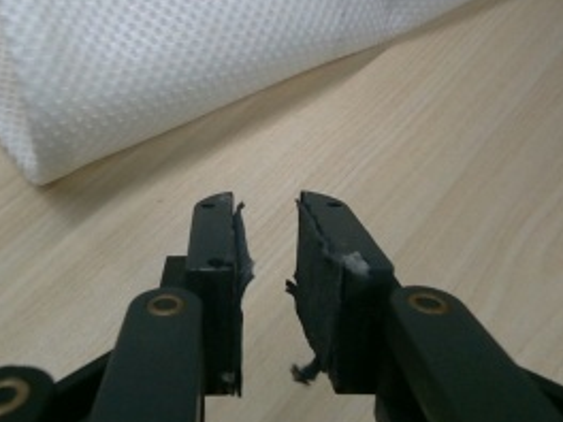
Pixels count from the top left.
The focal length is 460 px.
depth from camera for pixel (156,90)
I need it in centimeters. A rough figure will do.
about 16 cm
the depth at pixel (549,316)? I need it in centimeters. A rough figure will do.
about 16 cm
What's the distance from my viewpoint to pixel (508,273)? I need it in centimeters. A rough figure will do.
about 17 cm
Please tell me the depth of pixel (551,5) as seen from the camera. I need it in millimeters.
about 232 mm
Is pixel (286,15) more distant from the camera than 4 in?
yes
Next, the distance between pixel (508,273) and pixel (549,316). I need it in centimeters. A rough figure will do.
about 2 cm
